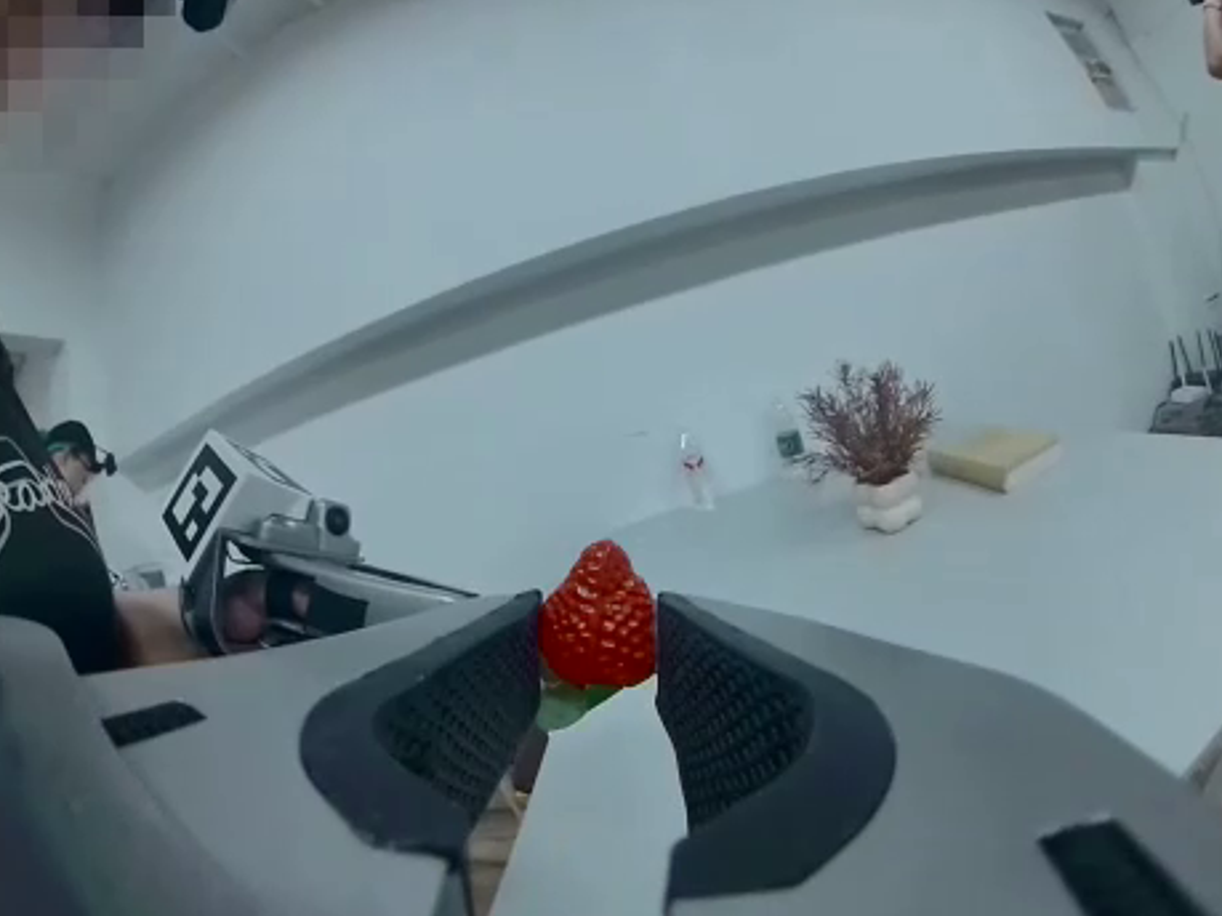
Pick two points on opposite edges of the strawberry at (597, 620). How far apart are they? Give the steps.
Real span ≈ 3.4 cm
Edge pixels: (597, 544), (597, 683)
Span in pixels = 683 − 544 = 139 px
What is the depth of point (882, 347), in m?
0.997
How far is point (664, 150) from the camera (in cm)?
90.3
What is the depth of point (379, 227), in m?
0.976
